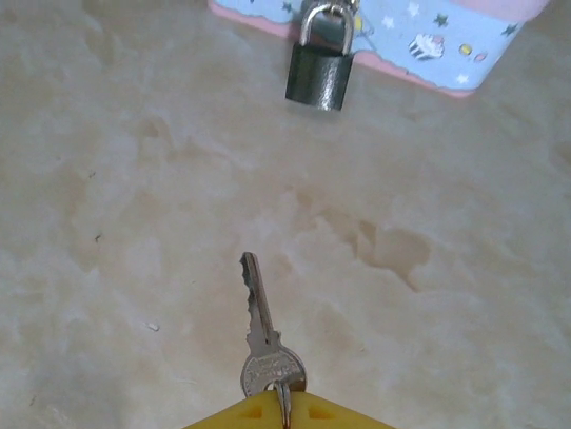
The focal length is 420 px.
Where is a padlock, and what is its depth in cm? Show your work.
Location: (318, 76)
Opposite edges: (293, 46), (352, 58)
Size in the image = sqrt((352 - 293)^2 + (58 - 46)^2) = 60 px
Actual size: about 3.1 cm
Distance = focal length * actual size / size in the image = 420 * 3.1 / 60 = 21.7 cm
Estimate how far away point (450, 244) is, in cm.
21.5
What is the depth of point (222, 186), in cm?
22.6
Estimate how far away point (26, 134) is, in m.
0.236
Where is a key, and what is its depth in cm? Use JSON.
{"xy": [272, 363], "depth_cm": 9.8}
